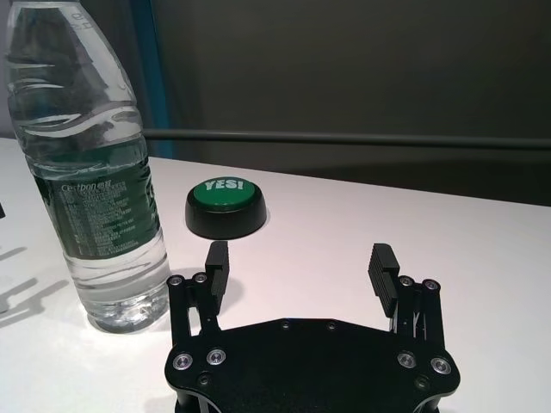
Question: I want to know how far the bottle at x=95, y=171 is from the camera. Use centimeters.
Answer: 18.7 cm

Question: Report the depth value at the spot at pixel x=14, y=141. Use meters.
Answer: 0.594 m

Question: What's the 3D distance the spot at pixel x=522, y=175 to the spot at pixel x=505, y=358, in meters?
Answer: 0.757 m

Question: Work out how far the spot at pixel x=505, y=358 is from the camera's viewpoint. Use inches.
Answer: 8.8 in

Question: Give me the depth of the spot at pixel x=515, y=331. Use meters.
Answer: 0.243 m

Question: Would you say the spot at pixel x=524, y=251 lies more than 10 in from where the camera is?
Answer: yes

